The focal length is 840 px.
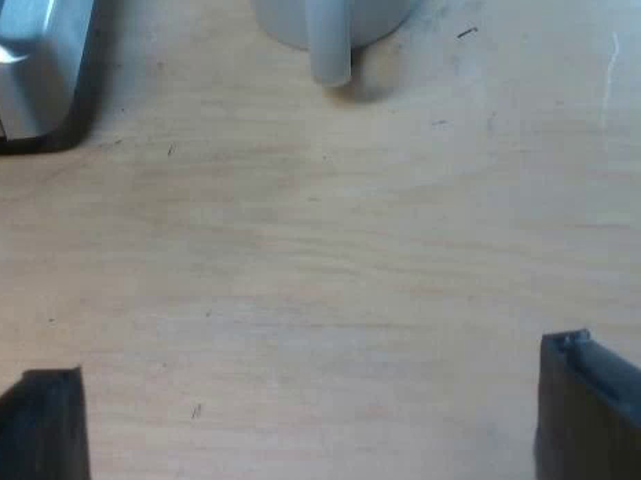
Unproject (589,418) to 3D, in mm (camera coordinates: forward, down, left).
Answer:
(97, 20, -30)

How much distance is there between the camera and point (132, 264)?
327mm

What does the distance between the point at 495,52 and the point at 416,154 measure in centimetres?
6.4

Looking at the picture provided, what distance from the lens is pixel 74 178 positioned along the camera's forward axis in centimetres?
35.2

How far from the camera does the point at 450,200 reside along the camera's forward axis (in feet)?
1.077

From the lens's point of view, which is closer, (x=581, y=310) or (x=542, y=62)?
(x=581, y=310)

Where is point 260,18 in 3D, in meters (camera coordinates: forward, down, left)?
(0.375, -0.100, 0.027)

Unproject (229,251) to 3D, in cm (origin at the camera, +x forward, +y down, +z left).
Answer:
(32.6, 0.4, 3.6)

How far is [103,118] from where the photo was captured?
368mm

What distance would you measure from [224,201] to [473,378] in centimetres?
12.1

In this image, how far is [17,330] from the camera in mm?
316

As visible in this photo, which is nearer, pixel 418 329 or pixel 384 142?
pixel 418 329

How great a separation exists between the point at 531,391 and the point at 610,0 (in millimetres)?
188

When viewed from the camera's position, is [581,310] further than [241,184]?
No

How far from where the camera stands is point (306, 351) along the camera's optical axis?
0.301 metres

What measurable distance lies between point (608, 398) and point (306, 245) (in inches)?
9.24

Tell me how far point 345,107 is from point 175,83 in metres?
0.079

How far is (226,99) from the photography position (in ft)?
1.202

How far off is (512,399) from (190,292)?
0.123 m

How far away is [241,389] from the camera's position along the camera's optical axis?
295 millimetres

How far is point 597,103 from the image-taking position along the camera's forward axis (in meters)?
0.346
